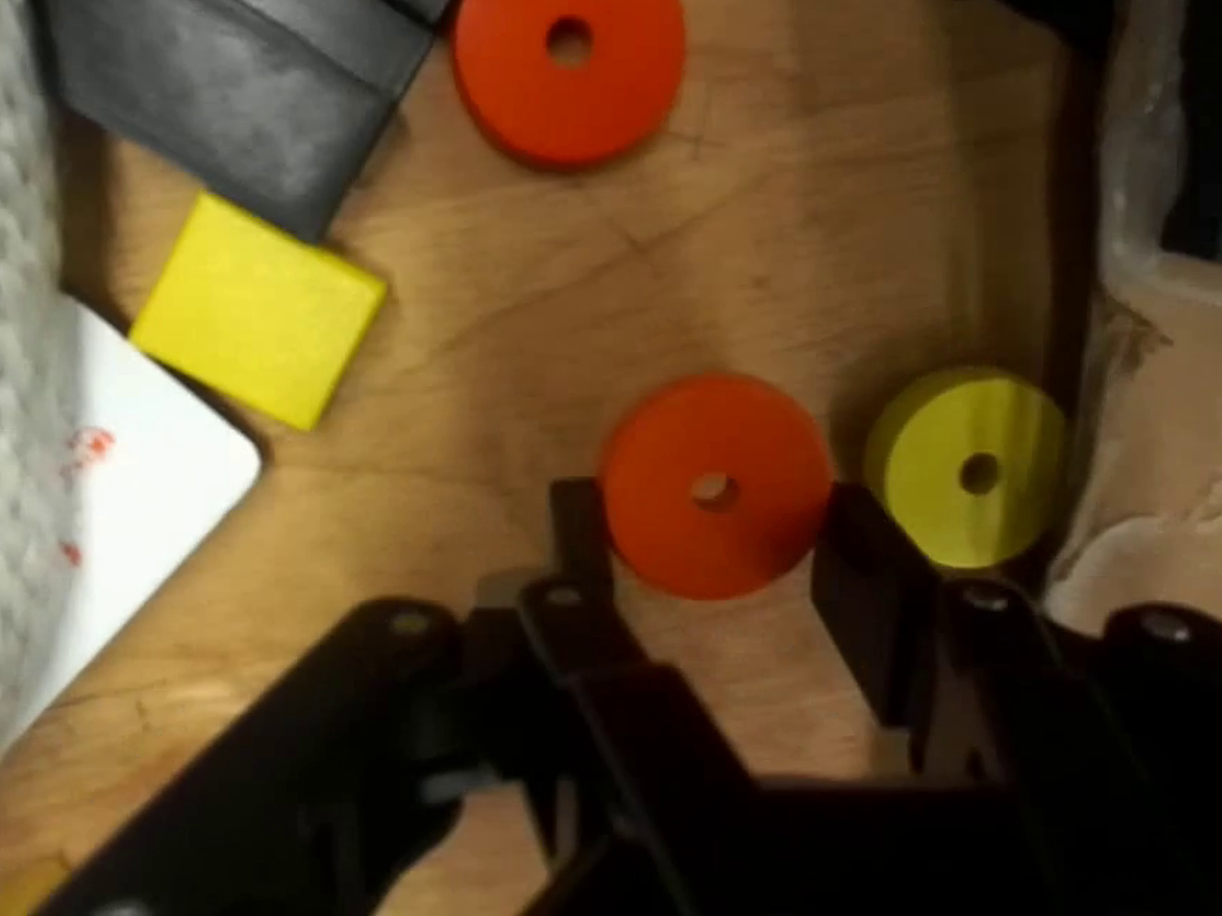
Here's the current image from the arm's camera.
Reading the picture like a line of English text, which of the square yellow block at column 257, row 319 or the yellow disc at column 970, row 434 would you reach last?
the yellow disc
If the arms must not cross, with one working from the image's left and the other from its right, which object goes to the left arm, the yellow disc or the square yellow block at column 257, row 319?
the square yellow block
